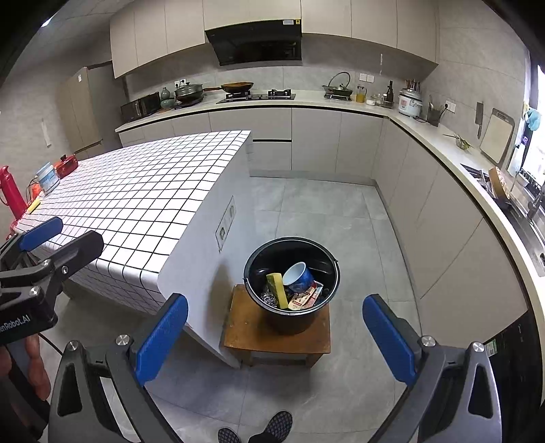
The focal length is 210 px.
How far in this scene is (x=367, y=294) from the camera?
1.195m

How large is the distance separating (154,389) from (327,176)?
89.62 inches

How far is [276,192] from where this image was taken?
1977 mm

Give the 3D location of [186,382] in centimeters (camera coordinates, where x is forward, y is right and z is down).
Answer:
(83.6, -46.3, 77.9)

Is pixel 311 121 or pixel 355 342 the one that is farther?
pixel 311 121

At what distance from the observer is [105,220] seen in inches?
15.69

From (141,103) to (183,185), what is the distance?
2311mm

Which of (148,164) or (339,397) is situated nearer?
(148,164)

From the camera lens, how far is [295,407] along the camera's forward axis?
29.95 inches

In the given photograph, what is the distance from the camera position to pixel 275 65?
1.708 m

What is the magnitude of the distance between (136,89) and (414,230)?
138.68 inches

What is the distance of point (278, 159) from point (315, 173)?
0.400m

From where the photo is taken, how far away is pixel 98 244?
10.3cm

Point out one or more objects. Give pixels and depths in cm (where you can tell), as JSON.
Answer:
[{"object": "blue-and-white paper cup", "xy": [298, 274], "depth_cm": 58.2}, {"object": "red bottle", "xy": [9, 191]}, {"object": "black bucket", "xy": [291, 317]}, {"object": "tin", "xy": [48, 177]}, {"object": "white grid-tiled table", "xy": [136, 191], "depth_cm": 48.1}, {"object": "steel scourer", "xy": [269, 298]}]

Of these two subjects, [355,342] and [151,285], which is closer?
[151,285]

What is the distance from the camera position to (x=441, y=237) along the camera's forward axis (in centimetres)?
85.8

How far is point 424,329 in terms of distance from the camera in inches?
35.95

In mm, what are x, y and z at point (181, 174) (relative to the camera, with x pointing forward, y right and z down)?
(520, -254, -165)
